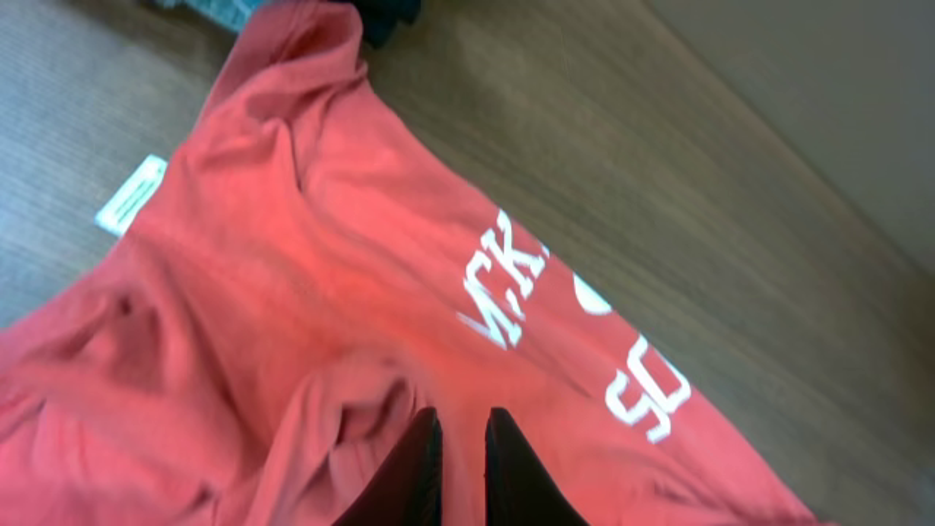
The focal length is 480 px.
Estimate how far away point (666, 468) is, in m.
0.277
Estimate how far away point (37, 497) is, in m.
0.149
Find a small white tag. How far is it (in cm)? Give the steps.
Location: (114, 216)
Opposite edges: (105, 230), (158, 157)
Apparent span = √((158 − 105)² + (230 − 157)²) = 90 px
Actual span ≈ 3.5 cm
Depth = focal length × actual span ÷ apparent span = 480 × 3.5 ÷ 90 = 18.7 cm
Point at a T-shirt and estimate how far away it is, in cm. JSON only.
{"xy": [319, 297], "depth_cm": 20.6}
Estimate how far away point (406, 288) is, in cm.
22.7
